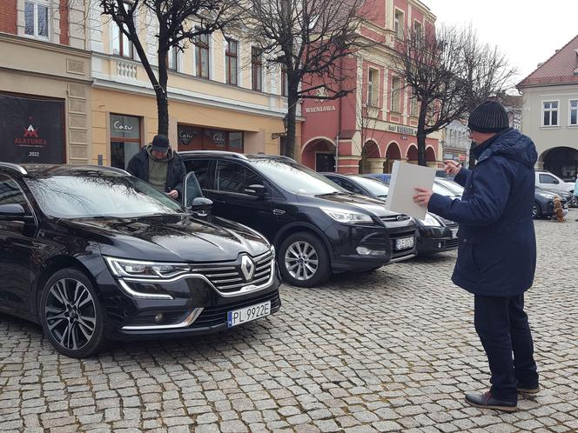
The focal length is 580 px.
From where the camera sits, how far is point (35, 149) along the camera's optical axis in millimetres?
17156

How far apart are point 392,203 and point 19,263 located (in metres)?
3.23

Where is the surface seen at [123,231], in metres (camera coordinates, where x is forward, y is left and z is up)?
(4.73, 1.36, -0.12)

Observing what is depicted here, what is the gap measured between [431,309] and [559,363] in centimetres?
192

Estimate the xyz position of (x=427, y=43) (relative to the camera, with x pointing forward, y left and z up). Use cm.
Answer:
(2636, -633, 787)

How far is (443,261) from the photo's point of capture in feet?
33.4

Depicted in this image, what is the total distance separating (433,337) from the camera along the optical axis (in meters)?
5.41

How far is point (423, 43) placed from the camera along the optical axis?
26547 millimetres

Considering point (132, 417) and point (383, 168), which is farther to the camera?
point (383, 168)

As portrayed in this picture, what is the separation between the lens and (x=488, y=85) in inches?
1096

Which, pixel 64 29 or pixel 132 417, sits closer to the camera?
pixel 132 417

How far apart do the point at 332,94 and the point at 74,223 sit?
2625 centimetres

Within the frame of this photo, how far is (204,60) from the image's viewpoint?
74.6 ft

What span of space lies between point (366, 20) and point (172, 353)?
17.0 m

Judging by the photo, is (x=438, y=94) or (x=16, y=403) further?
(x=438, y=94)

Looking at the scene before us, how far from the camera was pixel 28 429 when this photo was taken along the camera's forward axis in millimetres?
3402

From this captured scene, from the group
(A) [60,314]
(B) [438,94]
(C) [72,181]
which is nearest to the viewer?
(A) [60,314]

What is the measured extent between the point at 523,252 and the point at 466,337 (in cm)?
208

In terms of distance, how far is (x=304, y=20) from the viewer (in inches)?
680

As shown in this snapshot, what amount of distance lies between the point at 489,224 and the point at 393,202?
640 millimetres

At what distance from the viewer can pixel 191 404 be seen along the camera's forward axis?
378cm

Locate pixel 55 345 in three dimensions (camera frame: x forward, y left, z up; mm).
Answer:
(4672, 1887, -1044)

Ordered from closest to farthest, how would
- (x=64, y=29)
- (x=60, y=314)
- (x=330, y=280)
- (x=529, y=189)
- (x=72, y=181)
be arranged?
(x=529, y=189) → (x=60, y=314) → (x=72, y=181) → (x=330, y=280) → (x=64, y=29)
